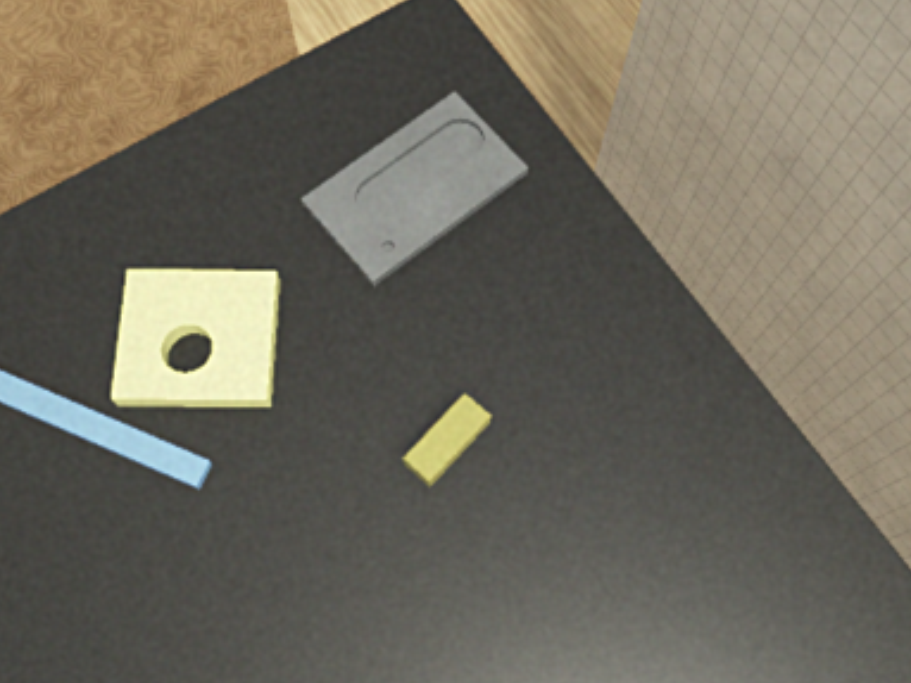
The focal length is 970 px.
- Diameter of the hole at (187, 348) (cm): 3
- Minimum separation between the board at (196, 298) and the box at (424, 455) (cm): 9
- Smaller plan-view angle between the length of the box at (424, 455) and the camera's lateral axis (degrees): 48
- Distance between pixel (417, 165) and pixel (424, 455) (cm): 20
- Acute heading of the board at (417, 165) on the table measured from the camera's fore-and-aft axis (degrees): 49
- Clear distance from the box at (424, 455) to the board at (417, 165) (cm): 10
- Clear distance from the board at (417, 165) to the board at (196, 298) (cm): 4
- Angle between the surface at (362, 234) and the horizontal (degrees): 0
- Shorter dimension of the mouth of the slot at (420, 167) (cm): 3
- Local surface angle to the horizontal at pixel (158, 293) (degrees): 0
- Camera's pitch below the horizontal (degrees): 69
